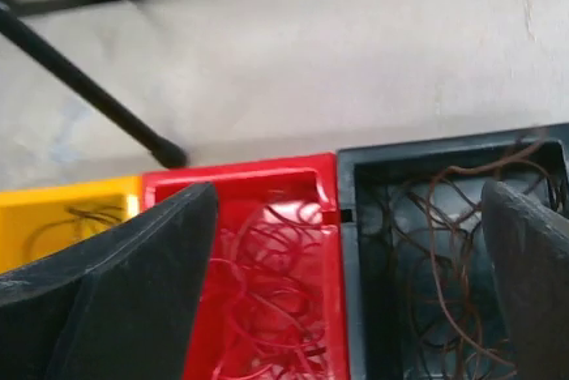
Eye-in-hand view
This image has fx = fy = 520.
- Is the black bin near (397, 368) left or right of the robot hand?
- The black bin near (397, 368)? right.
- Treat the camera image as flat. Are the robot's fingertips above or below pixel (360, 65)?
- The robot's fingertips appear below pixel (360, 65) in the camera image.
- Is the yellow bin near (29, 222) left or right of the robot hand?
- The yellow bin near (29, 222)? left.
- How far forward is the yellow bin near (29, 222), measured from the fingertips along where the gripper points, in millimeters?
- 89 millimeters or so.
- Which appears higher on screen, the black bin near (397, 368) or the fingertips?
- In the image, the fingertips appear higher than the black bin near (397, 368).
